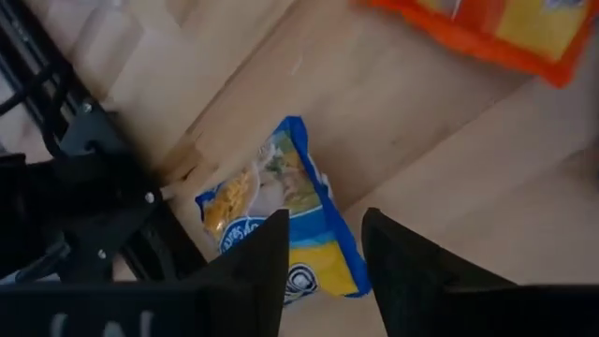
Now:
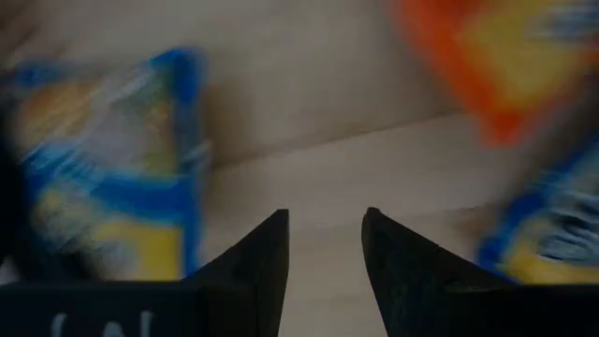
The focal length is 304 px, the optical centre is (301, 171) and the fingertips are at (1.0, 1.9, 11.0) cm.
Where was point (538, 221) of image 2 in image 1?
out of view
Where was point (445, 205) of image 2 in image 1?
[548, 159]
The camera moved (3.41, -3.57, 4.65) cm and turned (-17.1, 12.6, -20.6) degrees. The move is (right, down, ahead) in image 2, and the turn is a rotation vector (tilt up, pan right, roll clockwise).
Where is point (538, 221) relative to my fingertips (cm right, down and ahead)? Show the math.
Match in image 1: out of view, so can't triangulate
Estimated depth ≈ 13.5 cm
Right of the camera ≈ 10.7 cm
Down from the camera ≈ 2.3 cm
Offset = (right, down, depth) - fingertips = (10.7, 2.3, 13.5) - (1.0, 1.9, 11.0) = (9.7, 0.4, 2.5) cm
Between the fingers? no
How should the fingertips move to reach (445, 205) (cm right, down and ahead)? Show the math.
Match in image 1: (548, 159)
Lens distortion: small
Without the rotation = (548, 159) rotated by (17.1, -12.6, 20.6) degrees = (461, 143)
Parallax in y = 143 - 205 = -62 px
Pixels from centre = 143 - 171 = -28 px
Depth = (focal length · move down - pixels from centre · move ahead) / parallax = (304 · (-3.57) - (-28) · 4.65) / (-62) = (-1085.28 - (-130.2)) / (-62) = -955.08 / (-62) = 15.4 cm
Right of the camera = (x - centre x) · depth / focal length = (445 - 301) · 15.4 / 304 = 7.3 cm
Down from the camera = (y - centre y) · depth / focal length = (205 - 171) · 15.4 / 304 = 1.7 cm
Offset = (right, down, depth) - fingertips = (7.3, 1.7, 15.4) - (1.0, 1.9, 11.0) = (6.3, -0.2, 4.4) cm
Between the fingers? no
